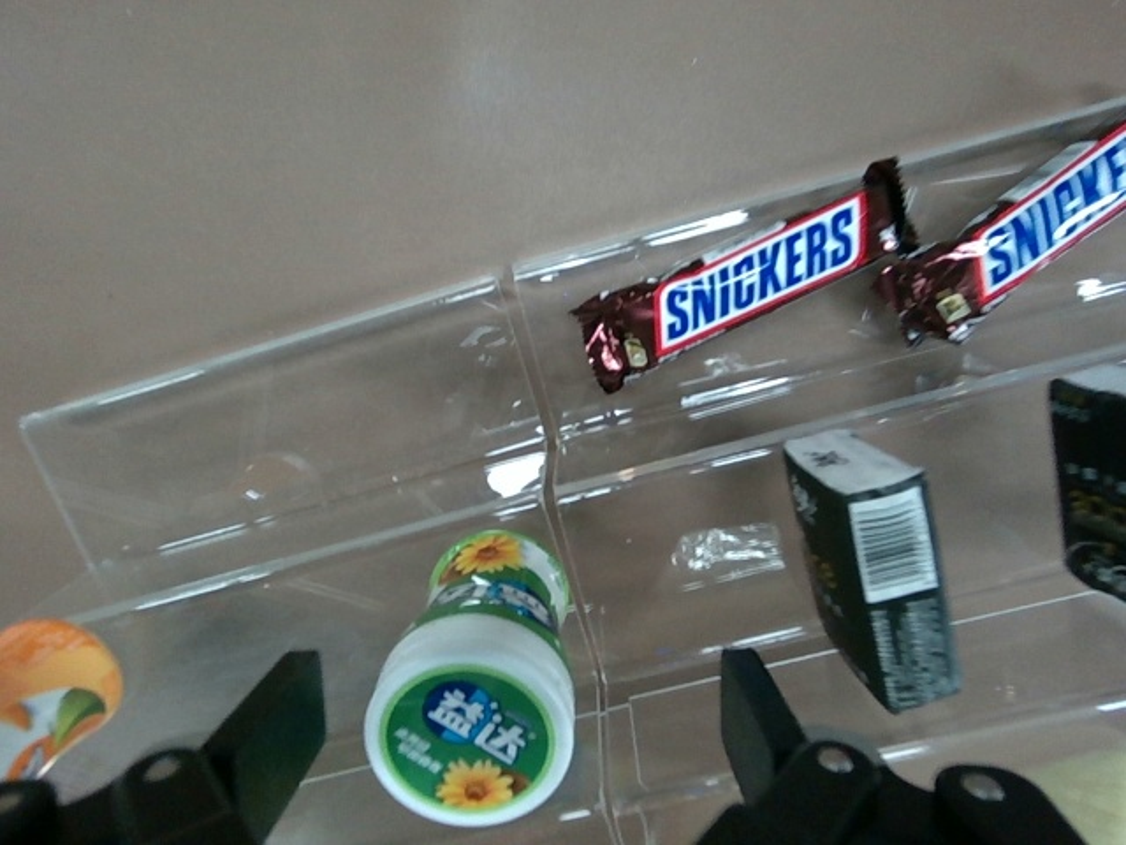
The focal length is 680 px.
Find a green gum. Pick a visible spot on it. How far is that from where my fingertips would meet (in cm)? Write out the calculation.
Where the fingertips would meet: pixel (528, 656), depth: about 15.5 cm
Green gum: pixel (470, 715), depth: about 17.4 cm
Forward = object depth - fingertip depth = 17.4 - 15.5 = 1.9 cm
Right of the fingertips: about -1.6 cm
Down from the fingertips: about 2.2 cm
Straight-line distance = sqrt(forward^2 + right^2 + down^2) = sqrt(1.9^2 + (-1.6)^2 + 2.2^2) = 3.3 cm
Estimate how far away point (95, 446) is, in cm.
33.7
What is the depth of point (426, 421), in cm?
33.1
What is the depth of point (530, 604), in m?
0.20
